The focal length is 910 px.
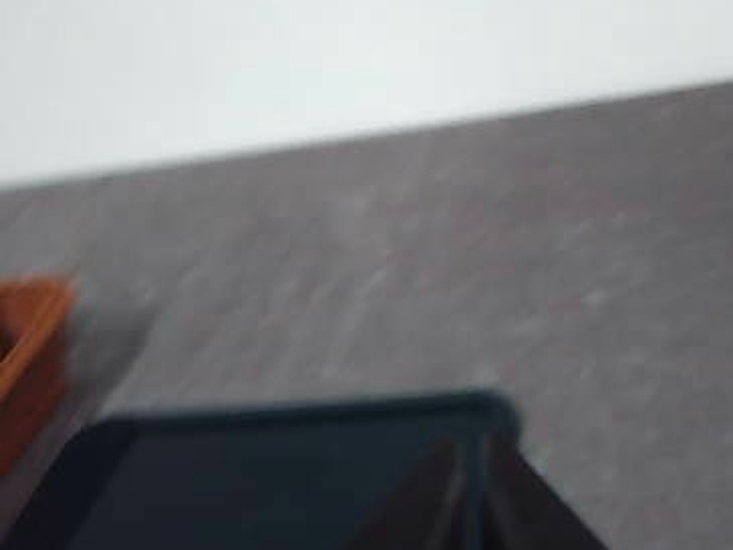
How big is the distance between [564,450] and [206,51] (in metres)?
0.504

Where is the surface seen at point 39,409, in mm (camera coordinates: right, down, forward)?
(-195, 81, 577)

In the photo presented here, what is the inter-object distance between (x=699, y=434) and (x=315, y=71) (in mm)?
480

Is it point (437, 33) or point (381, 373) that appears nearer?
point (381, 373)

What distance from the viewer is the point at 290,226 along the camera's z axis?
2.306 feet

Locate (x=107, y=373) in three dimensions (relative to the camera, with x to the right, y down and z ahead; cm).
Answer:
(-16.5, 6.3, 61.2)

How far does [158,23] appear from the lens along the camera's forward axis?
789 millimetres

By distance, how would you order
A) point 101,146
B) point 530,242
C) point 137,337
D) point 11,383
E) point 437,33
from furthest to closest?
point 101,146, point 437,33, point 137,337, point 530,242, point 11,383

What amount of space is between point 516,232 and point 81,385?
0.983ft

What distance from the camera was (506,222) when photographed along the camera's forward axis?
62.4cm

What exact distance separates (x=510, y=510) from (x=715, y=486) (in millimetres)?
343

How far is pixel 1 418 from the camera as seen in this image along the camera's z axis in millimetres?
542

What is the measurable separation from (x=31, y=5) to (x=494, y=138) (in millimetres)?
412

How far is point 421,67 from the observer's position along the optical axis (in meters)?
0.757

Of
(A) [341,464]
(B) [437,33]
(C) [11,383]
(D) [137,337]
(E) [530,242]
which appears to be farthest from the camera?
(B) [437,33]

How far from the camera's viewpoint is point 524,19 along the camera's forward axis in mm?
712

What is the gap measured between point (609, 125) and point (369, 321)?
265 millimetres

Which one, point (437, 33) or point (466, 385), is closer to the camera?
point (466, 385)

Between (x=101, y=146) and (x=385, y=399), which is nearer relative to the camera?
(x=385, y=399)

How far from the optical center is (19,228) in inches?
32.66

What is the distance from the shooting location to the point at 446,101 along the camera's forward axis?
0.769 metres

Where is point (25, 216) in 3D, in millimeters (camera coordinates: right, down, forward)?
(-302, -53, 852)

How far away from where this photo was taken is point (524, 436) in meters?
0.461
